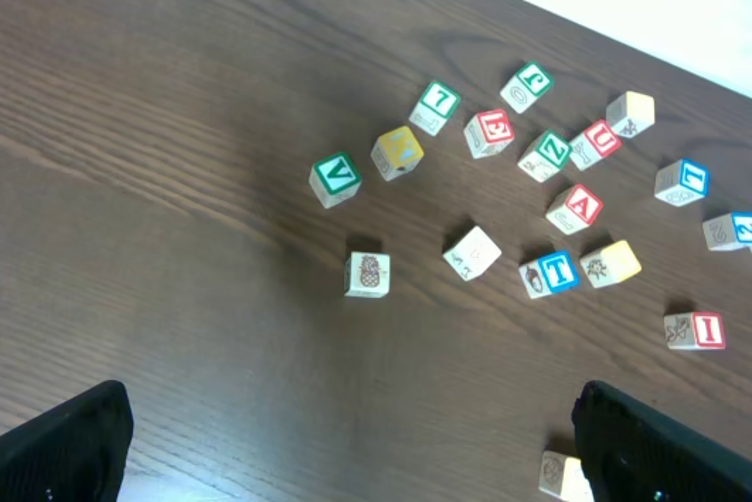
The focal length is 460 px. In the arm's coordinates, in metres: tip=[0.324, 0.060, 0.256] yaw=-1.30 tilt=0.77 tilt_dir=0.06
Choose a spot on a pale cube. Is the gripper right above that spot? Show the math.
Pale cube: pixel (473, 254)
Where the gripper would land: (276, 391)
Offset right in the picture ≈ 0.150 m
Offset up in the picture ≈ 0.108 m
Picture right, in the arm's axes = (cos(yaw), sin(yaw)) = (cos(-1.30), sin(-1.30)) = (0.267, -0.964)
Picture up, in the arm's axes = (-sin(yaw), cos(yaw)) = (0.964, 0.267)
Move = offset right × picture right + offset up × picture up = 0.150 × (0.267, -0.964) + 0.108 × (0.964, 0.267) = (0.144, -0.116) m
Goal = tip + move = (0.324, 0.060) + (0.144, -0.116) = (0.468, -0.056) m
Length of the move = √(0.144² + (-0.116)²) = 0.185 m
Lined up (within 0.02 m)? 0.185 ≥ 0.02, so no
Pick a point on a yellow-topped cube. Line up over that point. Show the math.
Yellow-topped cube: pixel (397, 153)
Where the gripper would land: (276, 391)
Offset right in the picture ≈ 0.087 m
Offset up in the picture ≈ 0.190 m
Picture right, in the arm's axes = (cos(yaw), sin(yaw)) = (cos(-1.30), sin(-1.30)) = (0.267, -0.964)
Picture up, in the arm's axes = (-sin(yaw), cos(yaw)) = (0.964, 0.267)
Move = offset right × picture right + offset up × picture up = 0.087 × (0.267, -0.964) + 0.190 × (0.964, 0.267) = (0.206, -0.033) m
Goal = tip + move = (0.324, 0.060) + (0.206, -0.033) = (0.530, 0.027) m
Length of the move = √(0.206² + (-0.033)²) = 0.209 m
Already lined up (within 0.02 m)? 0.209 ≥ 0.02, so no
